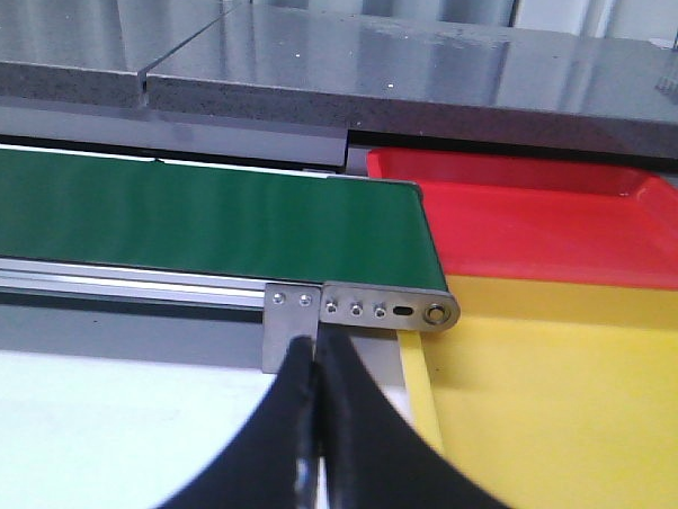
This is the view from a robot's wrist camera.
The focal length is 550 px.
Looking through the wrist camera, do I go up or down to face the yellow tray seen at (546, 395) head-on? Format: JSON
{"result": "down"}
What forward advance puts the fingertips level with the yellow tray, in m? A rough figure will do. Format: JSON
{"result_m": 0.19}
Which way must you shift to be aligned with the yellow tray: left or right? Format: JSON
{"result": "right"}
